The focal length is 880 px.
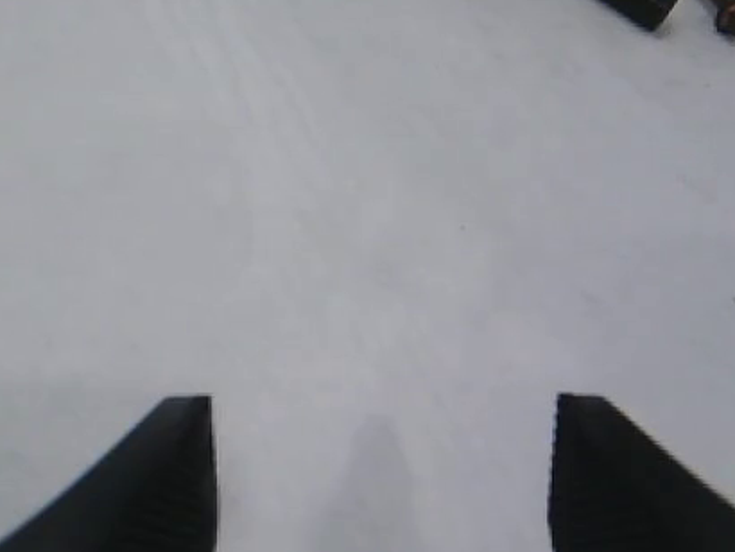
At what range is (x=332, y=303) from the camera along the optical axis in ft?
0.74

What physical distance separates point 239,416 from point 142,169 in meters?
0.07

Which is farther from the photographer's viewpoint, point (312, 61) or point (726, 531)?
point (312, 61)

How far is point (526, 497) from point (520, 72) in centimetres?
15.0

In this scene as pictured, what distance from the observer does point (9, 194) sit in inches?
8.65

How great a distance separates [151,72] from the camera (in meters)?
0.25

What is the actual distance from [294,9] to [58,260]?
12.1 centimetres

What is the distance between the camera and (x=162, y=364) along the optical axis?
0.675 feet

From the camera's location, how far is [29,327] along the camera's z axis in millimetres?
202

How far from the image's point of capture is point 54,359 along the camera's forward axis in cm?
20.0

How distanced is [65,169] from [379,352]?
0.306 feet

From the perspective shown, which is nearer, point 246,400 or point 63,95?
point 246,400

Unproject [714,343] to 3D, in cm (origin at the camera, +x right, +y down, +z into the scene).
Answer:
(9.8, 1.9, 25.3)

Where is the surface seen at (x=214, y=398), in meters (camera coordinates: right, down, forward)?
(-0.035, 0.028, 0.204)

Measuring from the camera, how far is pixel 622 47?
321mm

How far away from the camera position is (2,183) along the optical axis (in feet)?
0.72

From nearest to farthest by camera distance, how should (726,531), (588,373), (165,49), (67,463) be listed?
1. (726,531)
2. (67,463)
3. (588,373)
4. (165,49)

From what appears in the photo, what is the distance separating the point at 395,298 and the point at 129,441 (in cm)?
13.6

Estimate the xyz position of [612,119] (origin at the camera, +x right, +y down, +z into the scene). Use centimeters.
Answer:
(8.3, -5.3, 29.7)

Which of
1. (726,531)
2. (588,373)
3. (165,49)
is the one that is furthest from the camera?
(165,49)

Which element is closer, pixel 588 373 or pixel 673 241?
pixel 588 373

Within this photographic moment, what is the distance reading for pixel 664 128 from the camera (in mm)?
301

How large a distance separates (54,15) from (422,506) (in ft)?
0.57
